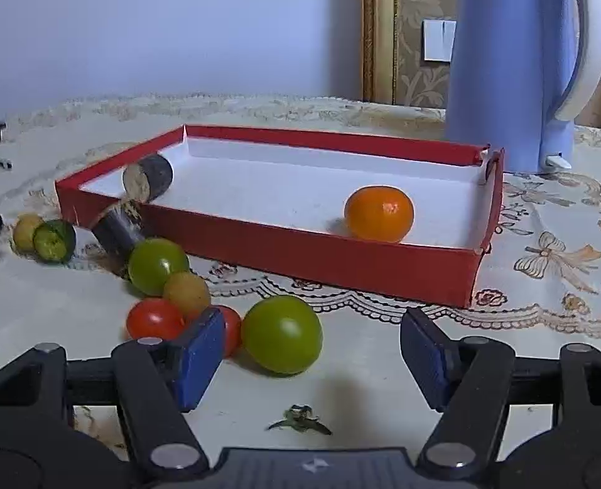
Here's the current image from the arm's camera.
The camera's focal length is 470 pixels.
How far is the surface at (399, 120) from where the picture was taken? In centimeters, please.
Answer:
62.9 cm.
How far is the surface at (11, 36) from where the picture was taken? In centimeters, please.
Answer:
108.8 cm.
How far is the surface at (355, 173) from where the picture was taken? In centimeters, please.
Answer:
42.2 cm.
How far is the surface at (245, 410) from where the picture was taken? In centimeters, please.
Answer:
18.3 cm.
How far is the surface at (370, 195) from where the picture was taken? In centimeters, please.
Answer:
29.9 cm.
